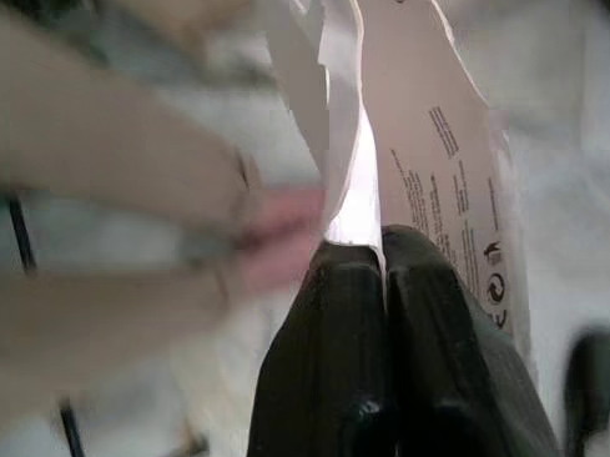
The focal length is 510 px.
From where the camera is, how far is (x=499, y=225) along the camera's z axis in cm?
12.6

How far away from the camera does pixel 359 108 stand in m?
0.09

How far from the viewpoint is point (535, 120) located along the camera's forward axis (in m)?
0.61

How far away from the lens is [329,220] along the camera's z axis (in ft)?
0.27

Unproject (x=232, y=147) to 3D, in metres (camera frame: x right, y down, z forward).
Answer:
(-0.080, -0.090, 0.559)

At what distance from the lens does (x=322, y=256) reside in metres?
0.08

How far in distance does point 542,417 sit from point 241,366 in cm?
69.3

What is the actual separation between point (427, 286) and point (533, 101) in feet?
2.09

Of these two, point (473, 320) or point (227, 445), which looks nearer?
point (473, 320)

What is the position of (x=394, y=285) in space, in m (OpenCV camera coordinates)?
(0.013, 0.008, 0.071)

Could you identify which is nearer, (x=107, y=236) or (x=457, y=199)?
(x=457, y=199)

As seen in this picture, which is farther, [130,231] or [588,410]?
[130,231]

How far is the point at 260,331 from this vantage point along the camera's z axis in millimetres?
711

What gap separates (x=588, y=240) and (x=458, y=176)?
53.0cm

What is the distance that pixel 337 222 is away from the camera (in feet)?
0.27

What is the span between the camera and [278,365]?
0.215 ft

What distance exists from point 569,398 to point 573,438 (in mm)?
42

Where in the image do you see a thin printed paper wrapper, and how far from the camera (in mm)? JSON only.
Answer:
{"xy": [429, 149], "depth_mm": 142}
